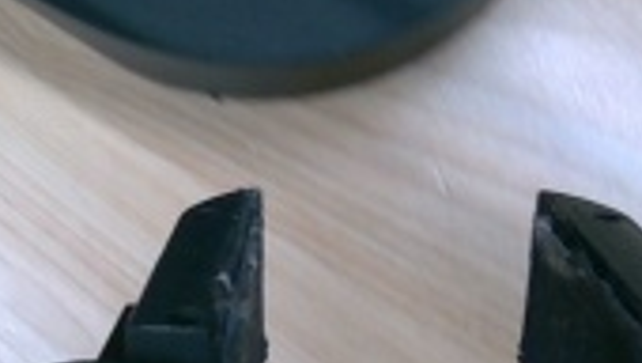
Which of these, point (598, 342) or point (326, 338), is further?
point (326, 338)

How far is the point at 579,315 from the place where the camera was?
0.280 ft

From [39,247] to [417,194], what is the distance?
9.3cm

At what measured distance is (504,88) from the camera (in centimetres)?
20.1

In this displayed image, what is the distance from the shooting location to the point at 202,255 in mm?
86

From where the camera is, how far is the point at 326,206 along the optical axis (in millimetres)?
199

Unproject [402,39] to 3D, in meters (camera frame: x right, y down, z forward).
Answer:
(0.017, -0.030, 0.177)

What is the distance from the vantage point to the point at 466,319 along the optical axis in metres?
0.19

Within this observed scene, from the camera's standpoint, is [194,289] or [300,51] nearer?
[194,289]

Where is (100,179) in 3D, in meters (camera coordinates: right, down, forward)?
(-0.054, 0.000, 0.202)

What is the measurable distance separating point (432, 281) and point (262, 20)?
0.08 metres

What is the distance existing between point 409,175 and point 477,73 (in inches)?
1.19

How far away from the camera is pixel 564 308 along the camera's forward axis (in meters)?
0.09

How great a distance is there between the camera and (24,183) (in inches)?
7.97

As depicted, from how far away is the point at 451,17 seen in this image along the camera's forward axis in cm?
18.4

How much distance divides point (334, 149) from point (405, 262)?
0.03m

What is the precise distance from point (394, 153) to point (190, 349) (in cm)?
13.3

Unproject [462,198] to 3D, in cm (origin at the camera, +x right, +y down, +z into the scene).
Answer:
(3.4, 0.4, 19.8)

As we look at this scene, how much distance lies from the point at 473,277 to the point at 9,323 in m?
0.11

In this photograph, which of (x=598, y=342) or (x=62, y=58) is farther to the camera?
(x=62, y=58)

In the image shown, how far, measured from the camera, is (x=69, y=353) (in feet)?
0.64
